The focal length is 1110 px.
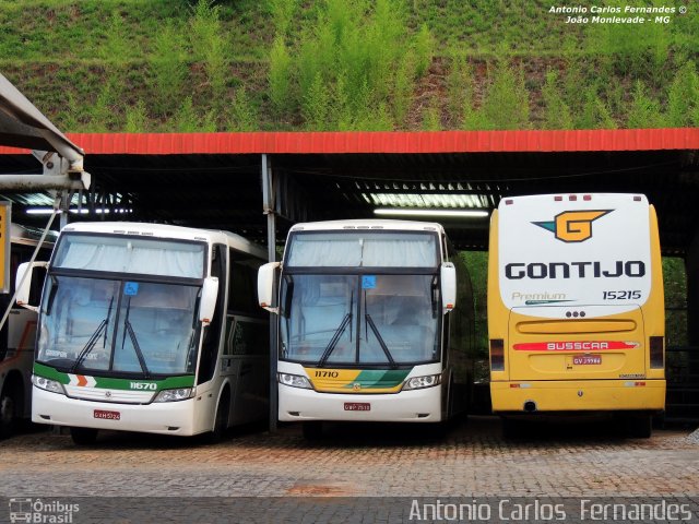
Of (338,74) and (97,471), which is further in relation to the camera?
(338,74)

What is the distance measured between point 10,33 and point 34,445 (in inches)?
2723

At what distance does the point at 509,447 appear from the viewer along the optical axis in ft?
50.5

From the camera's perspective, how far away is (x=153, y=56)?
75.3 metres

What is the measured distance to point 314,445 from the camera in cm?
1628

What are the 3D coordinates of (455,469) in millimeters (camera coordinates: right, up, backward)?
(1157, -2260, -12039)

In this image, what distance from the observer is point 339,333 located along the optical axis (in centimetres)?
1571

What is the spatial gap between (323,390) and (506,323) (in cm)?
270

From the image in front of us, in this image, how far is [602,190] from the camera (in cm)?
2202

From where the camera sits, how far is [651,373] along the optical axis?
48.1 ft

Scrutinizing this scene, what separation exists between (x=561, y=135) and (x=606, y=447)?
5.51 meters

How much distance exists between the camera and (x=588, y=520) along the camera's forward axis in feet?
27.1

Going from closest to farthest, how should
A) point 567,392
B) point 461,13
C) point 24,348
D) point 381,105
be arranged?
point 567,392 → point 24,348 → point 381,105 → point 461,13

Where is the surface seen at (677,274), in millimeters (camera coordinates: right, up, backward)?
(12180, -466, -41125)

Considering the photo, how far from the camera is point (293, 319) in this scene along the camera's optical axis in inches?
628

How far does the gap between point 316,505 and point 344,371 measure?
20.7 ft

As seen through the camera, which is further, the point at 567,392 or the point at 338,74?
the point at 338,74

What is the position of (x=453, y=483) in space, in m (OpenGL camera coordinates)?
(1.00, -2.12, -10.63)

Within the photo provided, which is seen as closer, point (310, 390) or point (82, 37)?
point (310, 390)

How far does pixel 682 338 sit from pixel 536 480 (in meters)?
27.6

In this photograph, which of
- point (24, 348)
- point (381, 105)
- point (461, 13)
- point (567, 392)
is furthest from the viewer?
point (461, 13)

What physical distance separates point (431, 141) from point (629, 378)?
5421 mm

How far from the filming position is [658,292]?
584 inches
